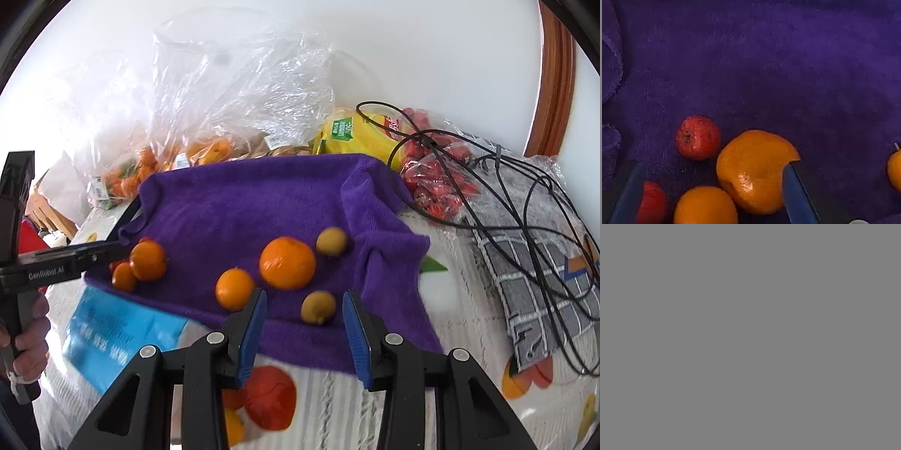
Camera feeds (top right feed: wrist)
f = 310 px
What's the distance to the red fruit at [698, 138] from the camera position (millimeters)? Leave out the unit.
166
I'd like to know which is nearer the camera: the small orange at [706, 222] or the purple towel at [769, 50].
small orange
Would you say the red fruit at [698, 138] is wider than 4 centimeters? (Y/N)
N
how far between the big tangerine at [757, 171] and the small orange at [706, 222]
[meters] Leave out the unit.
0.034
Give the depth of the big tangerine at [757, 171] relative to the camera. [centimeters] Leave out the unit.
14.5
